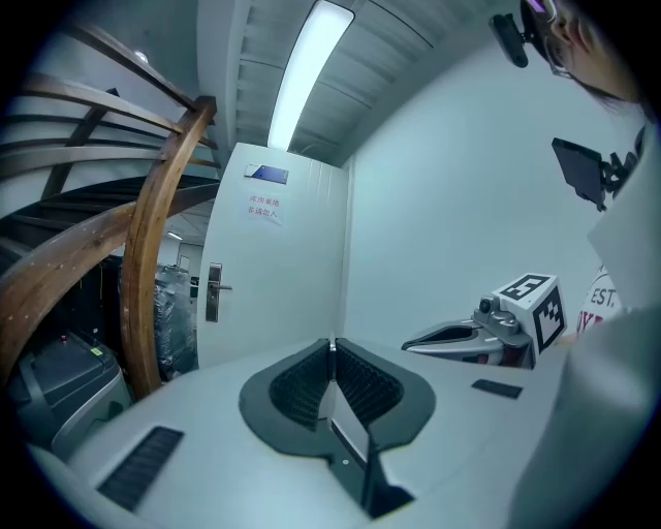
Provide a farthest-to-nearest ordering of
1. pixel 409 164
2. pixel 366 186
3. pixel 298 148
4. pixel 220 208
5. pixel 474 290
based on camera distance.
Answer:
pixel 298 148 > pixel 366 186 > pixel 220 208 > pixel 409 164 > pixel 474 290

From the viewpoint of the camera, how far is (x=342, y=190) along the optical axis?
1.163 meters

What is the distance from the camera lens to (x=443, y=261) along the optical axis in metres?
0.512

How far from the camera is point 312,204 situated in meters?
1.061

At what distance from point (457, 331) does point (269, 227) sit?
1.010 m

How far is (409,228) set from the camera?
26.08 inches

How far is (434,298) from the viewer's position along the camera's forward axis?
527 millimetres

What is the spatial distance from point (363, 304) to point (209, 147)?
196.4 centimetres

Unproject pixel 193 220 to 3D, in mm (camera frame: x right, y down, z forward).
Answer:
(-3788, -1243, 3408)

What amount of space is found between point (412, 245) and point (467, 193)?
305 mm

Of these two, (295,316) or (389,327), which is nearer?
(389,327)

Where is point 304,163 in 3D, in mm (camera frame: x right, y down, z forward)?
(-203, -776, 1057)

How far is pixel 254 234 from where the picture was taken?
35.53 inches

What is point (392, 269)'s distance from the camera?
0.726 metres

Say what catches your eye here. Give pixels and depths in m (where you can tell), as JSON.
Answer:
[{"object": "wooden stair rail", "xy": [154, 258]}, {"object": "white door", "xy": [277, 279], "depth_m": 0.937}, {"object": "lock plate", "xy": [213, 293], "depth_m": 0.779}]

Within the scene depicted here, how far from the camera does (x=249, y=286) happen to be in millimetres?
872

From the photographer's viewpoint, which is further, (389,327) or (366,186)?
(366,186)

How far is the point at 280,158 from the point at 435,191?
40.89 inches
